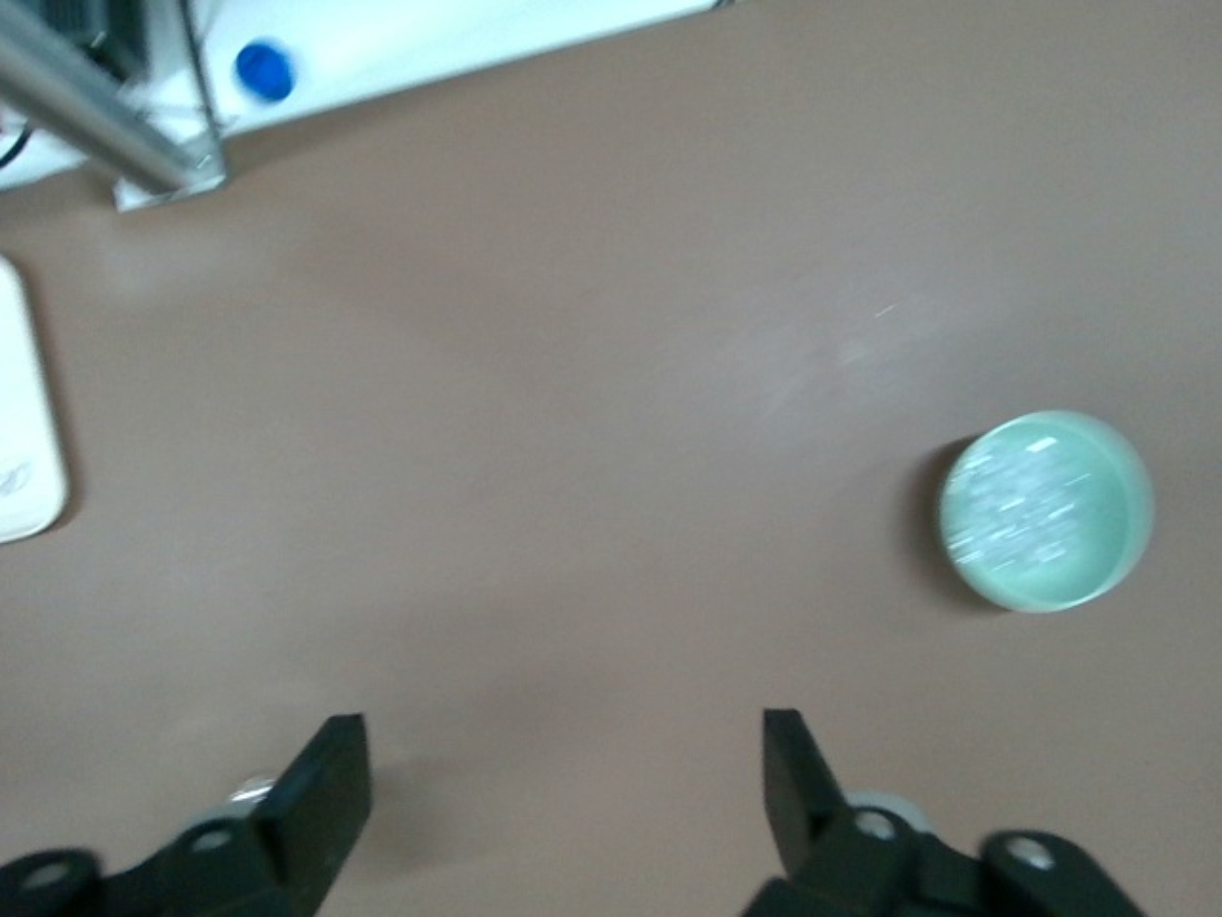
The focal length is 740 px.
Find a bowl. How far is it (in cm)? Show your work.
Position in the image: (1045, 507)
Edges: (1003, 425), (1090, 599)
Size in the image = sqrt((1090 - 1003)^2 + (599 - 425)^2) = 195 px
True size ≈ 13.3 cm
Distance = focal length * true size / size in the image = 740 * 13.3 / 195 = 50.5 cm
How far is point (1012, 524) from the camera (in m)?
0.531
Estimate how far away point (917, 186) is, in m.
0.561
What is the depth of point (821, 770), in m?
0.124
